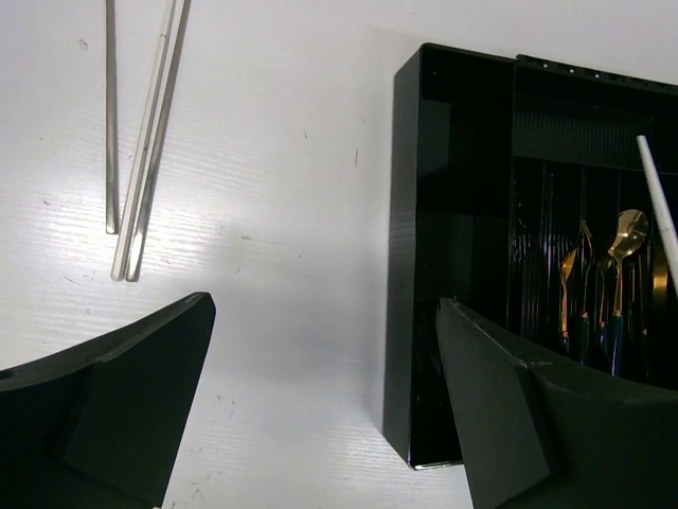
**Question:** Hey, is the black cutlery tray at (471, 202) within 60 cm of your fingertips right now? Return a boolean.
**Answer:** True

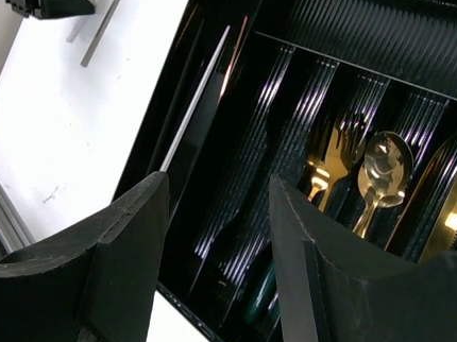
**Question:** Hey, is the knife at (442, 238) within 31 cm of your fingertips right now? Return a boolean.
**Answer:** True

